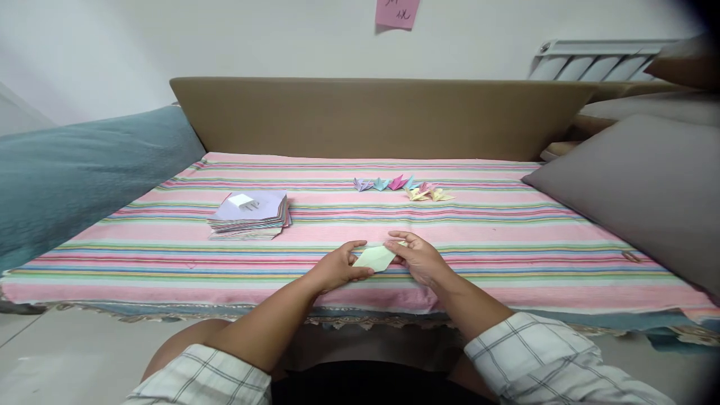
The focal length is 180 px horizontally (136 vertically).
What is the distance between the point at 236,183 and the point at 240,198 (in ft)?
0.816

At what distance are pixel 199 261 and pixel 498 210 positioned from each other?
74.4cm

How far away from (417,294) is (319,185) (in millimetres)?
460

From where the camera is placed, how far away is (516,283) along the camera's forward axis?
0.329 m

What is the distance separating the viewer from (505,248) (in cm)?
38.6

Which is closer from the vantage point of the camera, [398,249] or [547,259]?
[398,249]

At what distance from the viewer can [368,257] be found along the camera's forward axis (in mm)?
319

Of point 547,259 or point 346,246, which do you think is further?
point 547,259

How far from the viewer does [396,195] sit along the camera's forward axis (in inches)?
21.62

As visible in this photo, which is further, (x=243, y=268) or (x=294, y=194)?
(x=294, y=194)

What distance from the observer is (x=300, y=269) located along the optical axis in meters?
0.340

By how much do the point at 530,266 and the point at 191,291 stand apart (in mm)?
649

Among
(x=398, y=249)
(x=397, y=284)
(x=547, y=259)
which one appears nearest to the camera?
(x=398, y=249)

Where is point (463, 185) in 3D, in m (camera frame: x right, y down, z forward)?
(0.375, -0.083, 0.608)

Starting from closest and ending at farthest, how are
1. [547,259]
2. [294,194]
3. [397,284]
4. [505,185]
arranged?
[397,284], [547,259], [294,194], [505,185]

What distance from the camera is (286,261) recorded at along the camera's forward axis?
356mm

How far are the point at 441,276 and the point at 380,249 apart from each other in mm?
105

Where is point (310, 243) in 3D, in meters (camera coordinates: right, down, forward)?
(-0.093, 0.114, 0.392)

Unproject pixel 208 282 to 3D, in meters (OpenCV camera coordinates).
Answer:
(-0.269, 0.195, 0.335)

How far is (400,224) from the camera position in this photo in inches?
17.60

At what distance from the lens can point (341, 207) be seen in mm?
500

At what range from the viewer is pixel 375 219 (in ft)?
1.498

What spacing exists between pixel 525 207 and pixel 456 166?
1.033 feet
